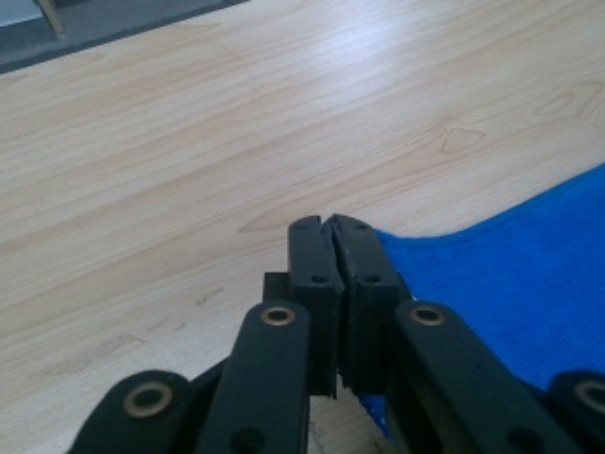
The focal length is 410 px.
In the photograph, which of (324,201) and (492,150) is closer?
(324,201)

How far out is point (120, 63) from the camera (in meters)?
0.27

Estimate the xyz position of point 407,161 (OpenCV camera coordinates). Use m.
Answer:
(0.059, -0.037, 0.236)

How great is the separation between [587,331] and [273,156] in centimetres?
17.5

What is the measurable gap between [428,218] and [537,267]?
0.06 meters

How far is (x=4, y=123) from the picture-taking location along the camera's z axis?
0.24 m

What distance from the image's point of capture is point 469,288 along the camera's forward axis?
0.20m

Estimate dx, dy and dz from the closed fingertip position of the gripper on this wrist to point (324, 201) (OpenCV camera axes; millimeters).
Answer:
(6, -20, 107)

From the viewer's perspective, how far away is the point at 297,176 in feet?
0.74

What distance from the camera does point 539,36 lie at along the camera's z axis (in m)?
0.30

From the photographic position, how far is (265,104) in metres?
0.25

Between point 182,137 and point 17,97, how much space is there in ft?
0.38

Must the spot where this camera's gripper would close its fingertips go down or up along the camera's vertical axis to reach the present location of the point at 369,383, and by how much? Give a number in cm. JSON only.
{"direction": "down", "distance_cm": 2.5}

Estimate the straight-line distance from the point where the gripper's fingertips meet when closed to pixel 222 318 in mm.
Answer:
91

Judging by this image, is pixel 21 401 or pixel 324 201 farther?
pixel 324 201

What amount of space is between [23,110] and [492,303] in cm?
28.8

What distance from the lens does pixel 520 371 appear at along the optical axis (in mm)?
178

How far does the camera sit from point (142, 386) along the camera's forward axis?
5.9cm

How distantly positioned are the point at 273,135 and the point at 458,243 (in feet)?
0.39

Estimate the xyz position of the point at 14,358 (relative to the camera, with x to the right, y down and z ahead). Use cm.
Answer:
(-12.6, 5.8, 17.2)

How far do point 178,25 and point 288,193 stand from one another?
0.551 feet

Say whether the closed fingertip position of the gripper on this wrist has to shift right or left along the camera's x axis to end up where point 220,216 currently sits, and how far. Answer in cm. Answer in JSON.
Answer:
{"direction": "left", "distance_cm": 4.8}

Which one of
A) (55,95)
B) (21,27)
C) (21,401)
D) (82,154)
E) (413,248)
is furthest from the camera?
(21,27)

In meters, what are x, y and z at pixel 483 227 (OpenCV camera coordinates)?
(0.092, 0.000, 0.214)

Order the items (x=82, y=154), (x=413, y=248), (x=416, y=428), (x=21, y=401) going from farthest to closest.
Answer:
(x=82, y=154)
(x=413, y=248)
(x=21, y=401)
(x=416, y=428)

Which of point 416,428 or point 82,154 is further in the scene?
point 82,154

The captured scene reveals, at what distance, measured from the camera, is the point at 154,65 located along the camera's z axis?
0.884ft
